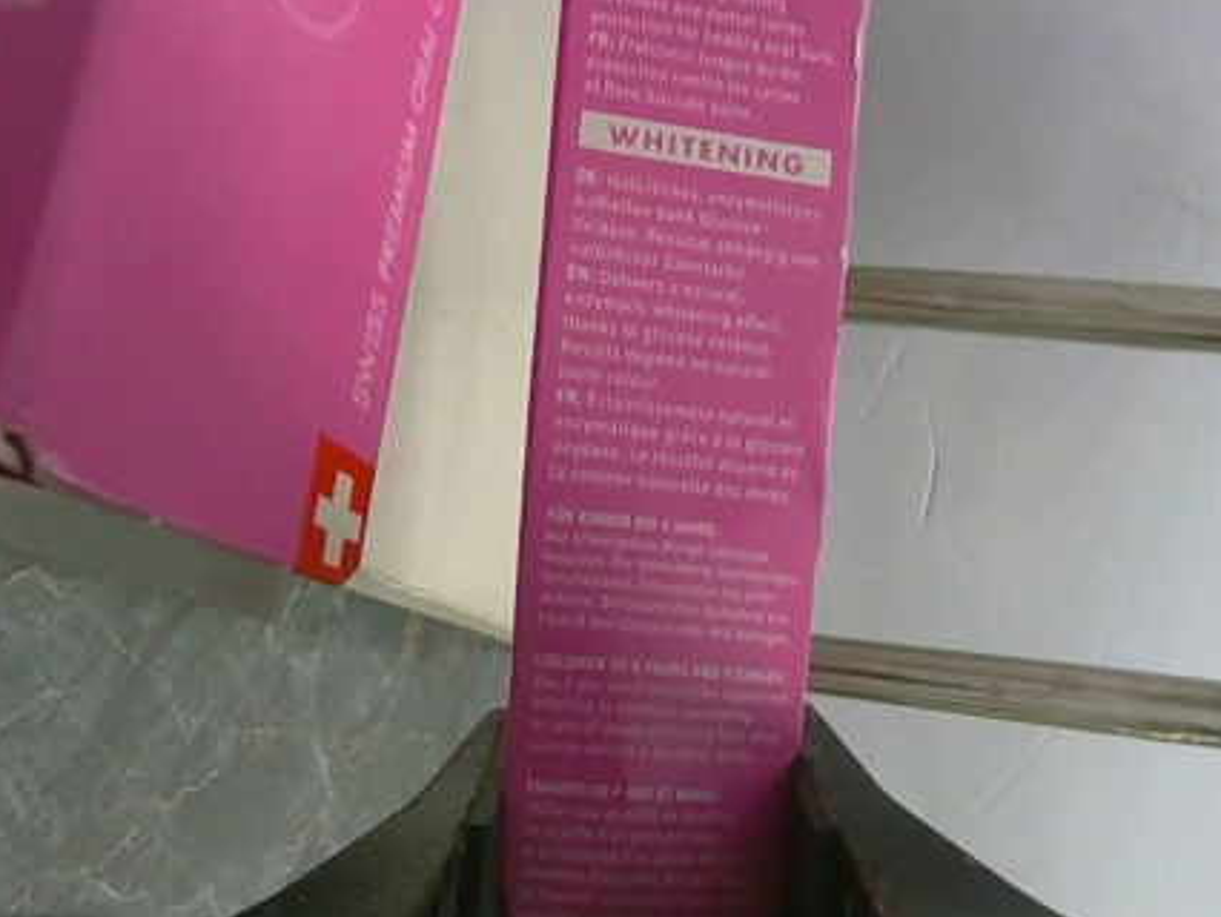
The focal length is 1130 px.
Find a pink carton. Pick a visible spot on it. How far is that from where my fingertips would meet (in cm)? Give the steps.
Where the fingertips would meet: at (657, 729), depth ≈ 14.9 cm
Pink carton: at (715, 10), depth ≈ 10.5 cm
Forward = object depth - fingertip depth = 10.5 - 14.9 = -4.4 cm
Right of the fingertips ≈ 0.6 cm
Down from the fingertips ≈ -7.3 cm
Total distance = √(forward² + right² + down²) = √((-4.4)² + 0.6² + (-7.3)²) = 8.5 cm
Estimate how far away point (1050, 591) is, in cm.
62.2
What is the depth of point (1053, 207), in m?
0.547
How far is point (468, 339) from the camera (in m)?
0.189
